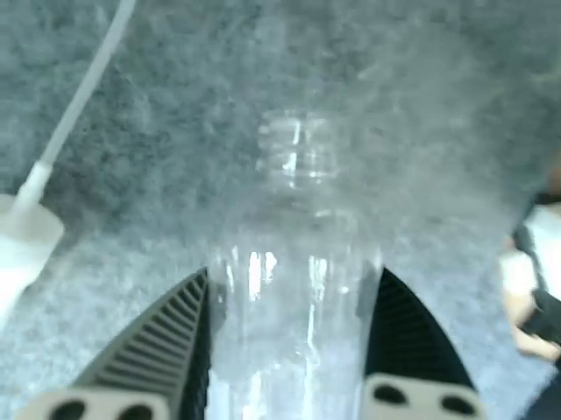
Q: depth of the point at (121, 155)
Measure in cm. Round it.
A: 12 cm
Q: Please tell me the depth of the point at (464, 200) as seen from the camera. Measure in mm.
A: 158 mm
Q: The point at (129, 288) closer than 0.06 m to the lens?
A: no
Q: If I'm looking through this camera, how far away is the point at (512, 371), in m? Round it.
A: 0.21 m
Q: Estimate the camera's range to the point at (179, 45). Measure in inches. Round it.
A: 4 in
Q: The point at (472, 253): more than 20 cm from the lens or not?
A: no
